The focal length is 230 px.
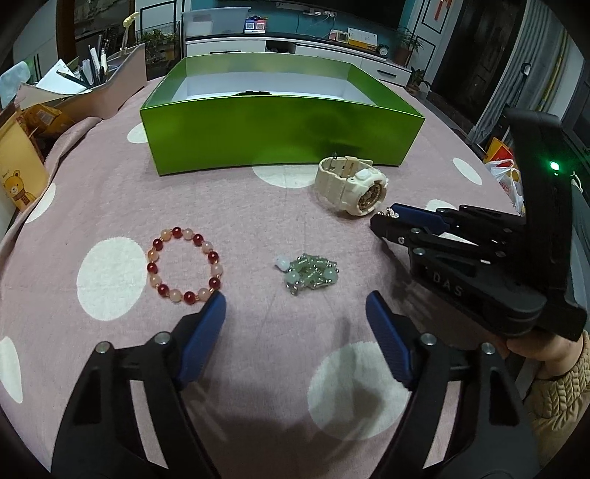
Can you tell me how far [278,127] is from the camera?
178mm

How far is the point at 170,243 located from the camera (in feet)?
0.495

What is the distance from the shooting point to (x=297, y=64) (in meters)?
0.288

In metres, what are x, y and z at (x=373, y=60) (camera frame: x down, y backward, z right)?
(-1.532, -1.487, 0.698)

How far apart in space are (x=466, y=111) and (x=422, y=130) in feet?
8.553

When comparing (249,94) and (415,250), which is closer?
(415,250)

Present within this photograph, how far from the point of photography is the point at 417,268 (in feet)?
0.364

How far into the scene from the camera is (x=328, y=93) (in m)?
0.343

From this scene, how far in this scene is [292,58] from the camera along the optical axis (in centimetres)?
27.7

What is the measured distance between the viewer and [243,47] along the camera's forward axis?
1220mm

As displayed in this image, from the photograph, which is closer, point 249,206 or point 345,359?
point 345,359

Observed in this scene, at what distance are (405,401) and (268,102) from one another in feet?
0.791

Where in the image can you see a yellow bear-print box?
(18, 170)

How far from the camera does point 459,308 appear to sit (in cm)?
8.7

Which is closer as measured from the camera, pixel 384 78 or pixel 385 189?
pixel 385 189

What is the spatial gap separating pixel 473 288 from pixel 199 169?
227mm

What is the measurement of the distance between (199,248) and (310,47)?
1889 mm

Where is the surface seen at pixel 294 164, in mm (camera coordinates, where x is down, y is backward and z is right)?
(-70, -221, 0)
